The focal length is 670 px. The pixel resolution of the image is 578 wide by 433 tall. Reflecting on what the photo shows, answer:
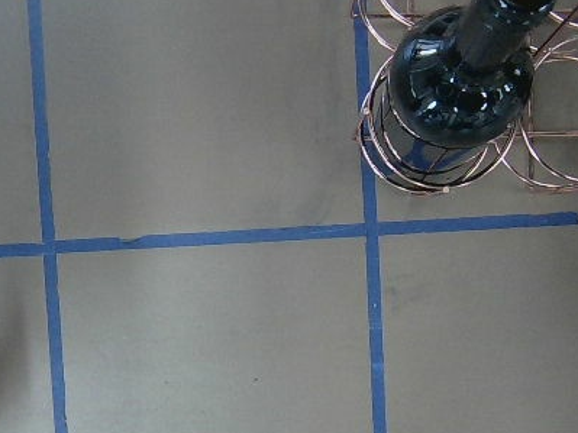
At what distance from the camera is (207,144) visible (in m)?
0.505

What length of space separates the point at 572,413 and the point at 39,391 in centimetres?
40.6

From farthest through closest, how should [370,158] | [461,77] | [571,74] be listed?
1. [571,74]
2. [370,158]
3. [461,77]

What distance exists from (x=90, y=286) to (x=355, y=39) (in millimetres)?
271

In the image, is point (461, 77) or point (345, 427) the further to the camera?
point (345, 427)

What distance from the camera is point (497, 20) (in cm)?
25.6

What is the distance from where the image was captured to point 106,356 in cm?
50.8

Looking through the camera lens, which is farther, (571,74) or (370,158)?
(571,74)

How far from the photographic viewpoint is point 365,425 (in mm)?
501

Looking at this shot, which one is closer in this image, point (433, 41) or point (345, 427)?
point (433, 41)

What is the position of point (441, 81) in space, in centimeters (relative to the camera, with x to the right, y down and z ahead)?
(7.3, -6.5, 32.5)

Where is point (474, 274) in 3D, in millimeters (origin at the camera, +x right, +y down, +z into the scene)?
(139, 43, 497)

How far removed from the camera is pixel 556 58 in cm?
47.8

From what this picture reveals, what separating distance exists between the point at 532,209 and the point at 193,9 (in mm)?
292

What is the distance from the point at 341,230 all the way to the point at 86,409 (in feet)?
0.783

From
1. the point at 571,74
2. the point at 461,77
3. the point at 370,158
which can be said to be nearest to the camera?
the point at 461,77

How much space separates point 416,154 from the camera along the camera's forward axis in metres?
0.384

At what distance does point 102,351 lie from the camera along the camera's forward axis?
50.8 cm

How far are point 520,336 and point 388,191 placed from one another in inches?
5.78

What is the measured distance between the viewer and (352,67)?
0.501 meters

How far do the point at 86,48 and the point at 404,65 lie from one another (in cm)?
27.3

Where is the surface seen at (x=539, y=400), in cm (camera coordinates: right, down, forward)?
(18.9, 13.8, 49.5)

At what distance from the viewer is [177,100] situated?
1.659 feet
